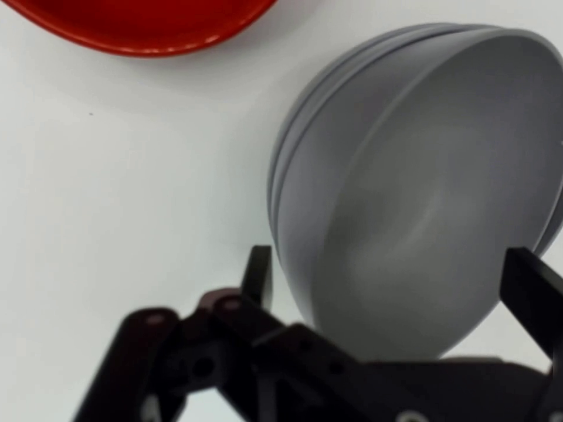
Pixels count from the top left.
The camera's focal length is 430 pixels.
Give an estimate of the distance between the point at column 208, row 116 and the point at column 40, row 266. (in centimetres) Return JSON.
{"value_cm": 15.0}

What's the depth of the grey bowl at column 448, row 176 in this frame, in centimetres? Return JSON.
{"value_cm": 28.7}

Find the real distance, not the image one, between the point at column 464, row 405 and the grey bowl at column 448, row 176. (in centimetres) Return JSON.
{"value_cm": 22.8}

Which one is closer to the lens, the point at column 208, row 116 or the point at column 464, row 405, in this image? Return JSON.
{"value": "point at column 464, row 405"}

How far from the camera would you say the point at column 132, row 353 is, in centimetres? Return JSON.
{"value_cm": 9.7}

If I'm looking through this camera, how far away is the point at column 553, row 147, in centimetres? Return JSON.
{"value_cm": 23.4}

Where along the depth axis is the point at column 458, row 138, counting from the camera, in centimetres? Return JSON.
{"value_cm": 27.4}

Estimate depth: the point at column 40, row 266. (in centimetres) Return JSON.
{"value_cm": 29.5}

